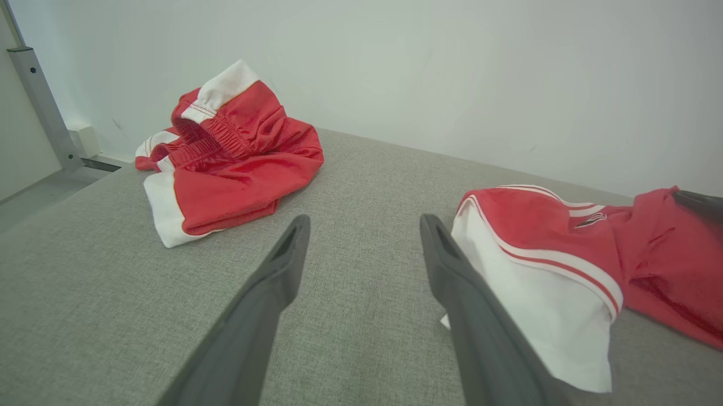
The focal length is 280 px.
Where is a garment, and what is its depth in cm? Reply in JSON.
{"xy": [237, 155], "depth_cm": 24.9}
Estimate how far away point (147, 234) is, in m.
0.229
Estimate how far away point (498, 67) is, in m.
0.519
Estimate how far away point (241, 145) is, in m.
0.248
